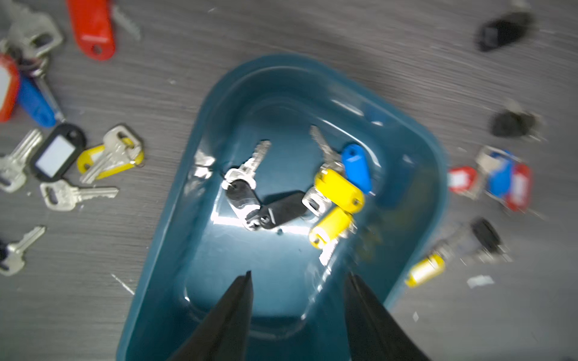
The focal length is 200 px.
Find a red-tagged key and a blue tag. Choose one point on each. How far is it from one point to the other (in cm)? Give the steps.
Red-tagged key: at (89, 11), depth ~ 13.3 cm
Blue tag: at (354, 159), depth ~ 17.8 cm
Difference in the image plane ~ 20.8 cm
Depth difference = 17.8 - 13.3 = 4.5 cm
Straight-line distance = sqrt(difference in the image plane**2 + depth difference**2) = sqrt(20.8**2 + 4.5**2) = 21.3 cm
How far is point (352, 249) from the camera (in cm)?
20.0
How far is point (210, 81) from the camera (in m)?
0.157
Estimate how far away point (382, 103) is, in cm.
11.3
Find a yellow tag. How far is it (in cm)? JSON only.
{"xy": [89, 155], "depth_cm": 15.6}
